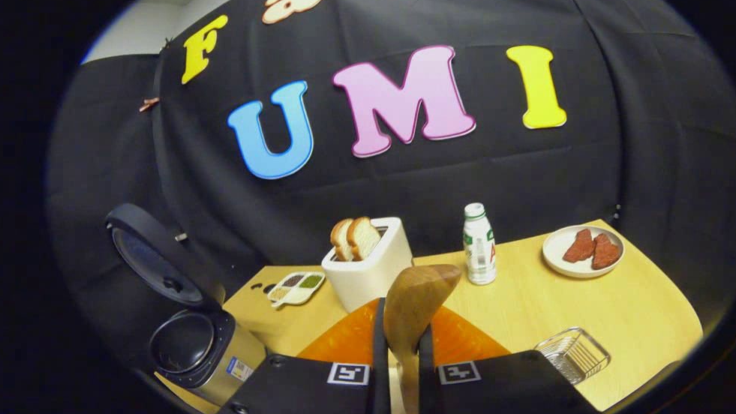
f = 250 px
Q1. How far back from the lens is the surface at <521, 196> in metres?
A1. 0.632

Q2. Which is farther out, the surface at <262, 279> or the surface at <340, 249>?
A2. surface at <262, 279>

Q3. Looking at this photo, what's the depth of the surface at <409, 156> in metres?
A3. 0.661

